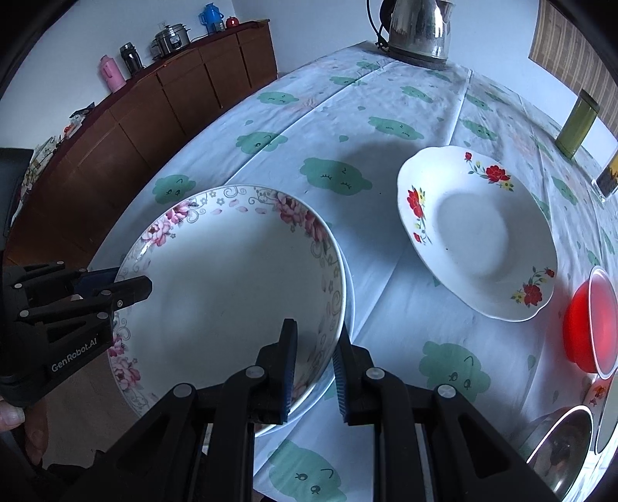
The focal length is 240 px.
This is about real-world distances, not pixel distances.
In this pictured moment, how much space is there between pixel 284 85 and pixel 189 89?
165.2cm

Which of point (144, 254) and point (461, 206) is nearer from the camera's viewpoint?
point (144, 254)

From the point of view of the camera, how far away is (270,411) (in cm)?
6.5

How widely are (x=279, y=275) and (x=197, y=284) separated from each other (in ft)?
0.217

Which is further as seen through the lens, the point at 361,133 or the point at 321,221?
the point at 361,133

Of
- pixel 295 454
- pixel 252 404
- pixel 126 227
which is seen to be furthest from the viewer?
pixel 126 227

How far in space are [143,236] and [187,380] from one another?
11.6 cm

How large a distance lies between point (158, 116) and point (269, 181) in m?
1.746

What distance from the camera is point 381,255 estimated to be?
17.9 centimetres

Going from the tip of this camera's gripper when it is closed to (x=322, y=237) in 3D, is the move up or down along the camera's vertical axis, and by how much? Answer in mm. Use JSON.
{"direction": "up", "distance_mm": 53}

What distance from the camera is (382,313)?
161 mm

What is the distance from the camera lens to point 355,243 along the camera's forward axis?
0.185 meters

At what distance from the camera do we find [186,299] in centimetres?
16.1

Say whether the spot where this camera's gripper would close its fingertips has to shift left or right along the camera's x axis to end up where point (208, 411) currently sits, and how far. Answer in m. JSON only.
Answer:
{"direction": "left", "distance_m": 0.035}

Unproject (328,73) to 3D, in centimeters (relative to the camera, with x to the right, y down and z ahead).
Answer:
(3.2, -36.0, 33.5)

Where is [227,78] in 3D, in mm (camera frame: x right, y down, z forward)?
(-716, -1596, 1463)

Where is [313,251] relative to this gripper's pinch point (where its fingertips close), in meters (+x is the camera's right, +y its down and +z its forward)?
(0.000, -0.045, 0.017)

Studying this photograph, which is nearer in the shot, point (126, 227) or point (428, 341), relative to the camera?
point (428, 341)

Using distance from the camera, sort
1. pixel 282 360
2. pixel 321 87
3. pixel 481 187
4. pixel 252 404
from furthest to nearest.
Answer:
pixel 321 87
pixel 481 187
pixel 282 360
pixel 252 404

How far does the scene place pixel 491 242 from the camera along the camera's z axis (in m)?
0.175

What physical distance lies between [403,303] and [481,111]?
40.5 cm

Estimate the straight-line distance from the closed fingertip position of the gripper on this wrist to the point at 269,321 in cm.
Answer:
3.3

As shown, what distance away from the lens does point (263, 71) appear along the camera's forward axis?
1.697 meters

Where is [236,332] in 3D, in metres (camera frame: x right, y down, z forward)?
(-0.050, 0.044, 0.148)

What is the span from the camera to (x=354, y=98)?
28.3 cm

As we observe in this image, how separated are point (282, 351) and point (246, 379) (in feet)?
0.074

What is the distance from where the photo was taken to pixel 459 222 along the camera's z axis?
0.185 m
